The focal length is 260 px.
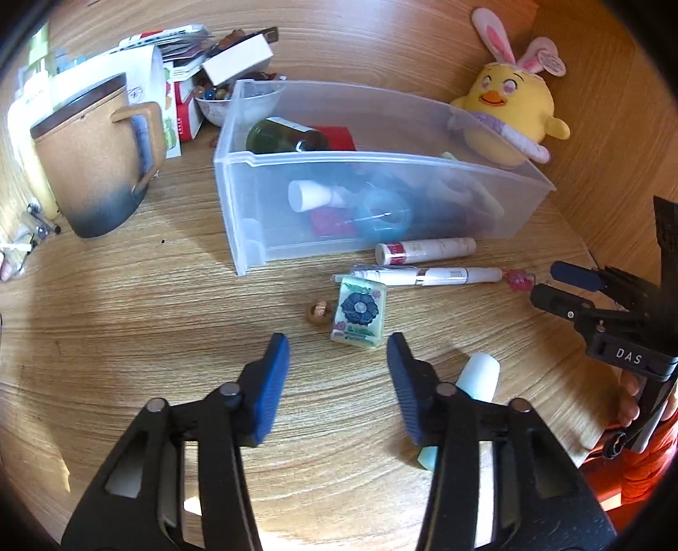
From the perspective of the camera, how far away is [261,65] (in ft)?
0.71

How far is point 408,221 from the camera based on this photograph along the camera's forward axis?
160 millimetres

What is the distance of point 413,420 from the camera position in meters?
0.07

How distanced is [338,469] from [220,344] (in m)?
0.09

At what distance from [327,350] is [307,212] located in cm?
7.2

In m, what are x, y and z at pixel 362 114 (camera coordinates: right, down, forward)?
(0.025, -0.165, 0.232)

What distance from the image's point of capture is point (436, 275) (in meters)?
0.16

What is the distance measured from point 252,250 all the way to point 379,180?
78 mm

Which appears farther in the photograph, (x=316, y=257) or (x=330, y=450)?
(x=316, y=257)

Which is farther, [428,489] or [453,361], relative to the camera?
[453,361]

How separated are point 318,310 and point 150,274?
4.45 inches

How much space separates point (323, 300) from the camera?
0.15 m

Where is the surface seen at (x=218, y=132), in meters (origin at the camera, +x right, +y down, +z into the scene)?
(-0.146, -0.171, 0.255)

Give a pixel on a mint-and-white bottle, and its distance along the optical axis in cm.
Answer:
[479, 374], 11.9 cm

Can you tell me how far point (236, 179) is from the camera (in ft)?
0.32

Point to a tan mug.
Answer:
[92, 169]

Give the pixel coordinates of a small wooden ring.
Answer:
(320, 312)

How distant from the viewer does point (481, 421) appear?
0.203ft

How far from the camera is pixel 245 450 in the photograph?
93 mm

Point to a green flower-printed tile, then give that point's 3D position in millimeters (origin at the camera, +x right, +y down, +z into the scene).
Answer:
[359,314], at (11, 21, 132)

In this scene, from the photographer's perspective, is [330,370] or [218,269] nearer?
[330,370]
